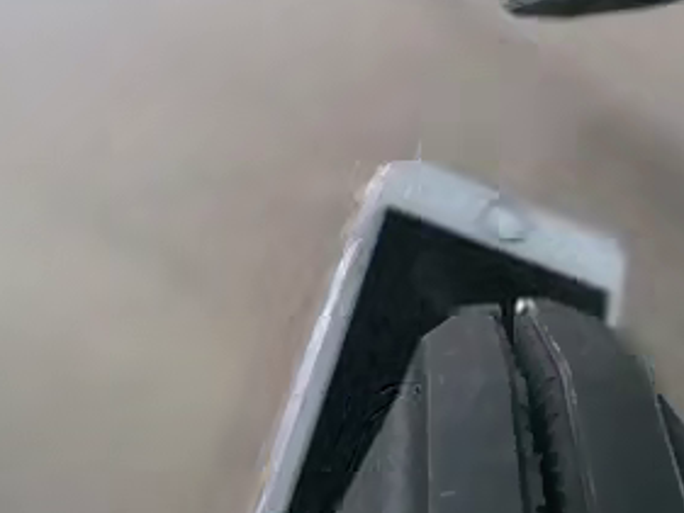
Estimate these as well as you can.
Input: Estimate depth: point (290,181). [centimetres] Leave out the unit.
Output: 21.2
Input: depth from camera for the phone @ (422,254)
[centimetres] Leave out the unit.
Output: 19.9
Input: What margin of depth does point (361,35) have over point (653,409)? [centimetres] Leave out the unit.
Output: 17.9
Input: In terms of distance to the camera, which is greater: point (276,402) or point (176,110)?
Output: point (176,110)
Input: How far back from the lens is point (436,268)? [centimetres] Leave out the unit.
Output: 19.7
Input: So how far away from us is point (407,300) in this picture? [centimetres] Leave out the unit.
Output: 19.2
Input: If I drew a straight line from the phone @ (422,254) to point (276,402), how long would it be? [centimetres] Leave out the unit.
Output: 4.6
